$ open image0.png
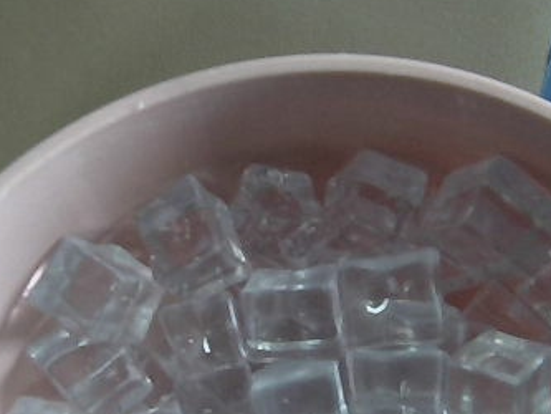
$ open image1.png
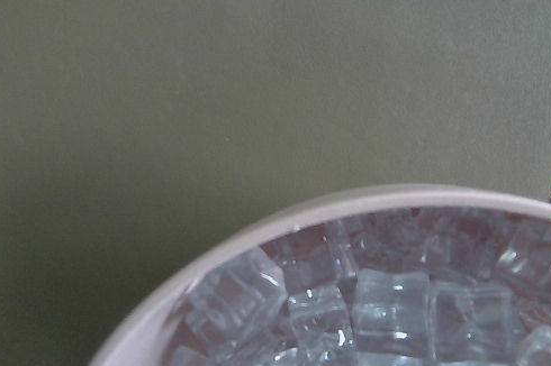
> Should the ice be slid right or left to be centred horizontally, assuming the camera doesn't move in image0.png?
Right.
